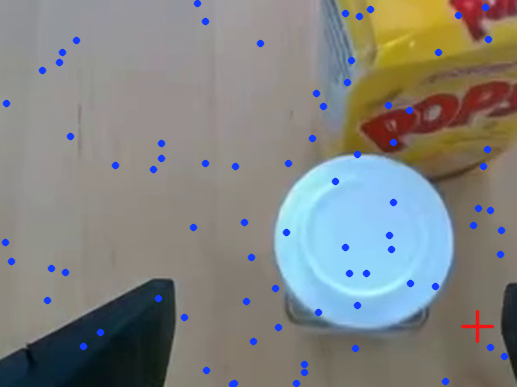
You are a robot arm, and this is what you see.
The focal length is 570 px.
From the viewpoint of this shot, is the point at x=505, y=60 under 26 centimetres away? Yes
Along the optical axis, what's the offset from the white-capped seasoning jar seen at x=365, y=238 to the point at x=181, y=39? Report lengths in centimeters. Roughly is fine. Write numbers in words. Fifteen centimetres
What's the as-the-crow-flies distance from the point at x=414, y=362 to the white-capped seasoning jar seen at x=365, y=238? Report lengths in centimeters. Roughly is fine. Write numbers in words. Eleven centimetres
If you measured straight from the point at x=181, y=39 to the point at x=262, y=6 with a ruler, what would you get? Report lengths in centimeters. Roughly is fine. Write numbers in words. Four centimetres
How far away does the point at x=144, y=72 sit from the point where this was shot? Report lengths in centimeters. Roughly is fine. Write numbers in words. Twenty-eight centimetres
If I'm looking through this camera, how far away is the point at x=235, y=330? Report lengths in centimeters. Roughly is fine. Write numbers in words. Twenty-four centimetres
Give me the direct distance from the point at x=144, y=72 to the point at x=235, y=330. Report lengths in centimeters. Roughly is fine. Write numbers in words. Thirteen centimetres
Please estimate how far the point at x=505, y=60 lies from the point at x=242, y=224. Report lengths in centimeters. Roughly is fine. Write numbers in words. Fourteen centimetres
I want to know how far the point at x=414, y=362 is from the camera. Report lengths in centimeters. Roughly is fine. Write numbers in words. Twenty-three centimetres
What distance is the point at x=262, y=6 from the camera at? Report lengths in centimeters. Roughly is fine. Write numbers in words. Twenty-nine centimetres
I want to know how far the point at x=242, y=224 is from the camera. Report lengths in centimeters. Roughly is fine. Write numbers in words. Twenty-six centimetres
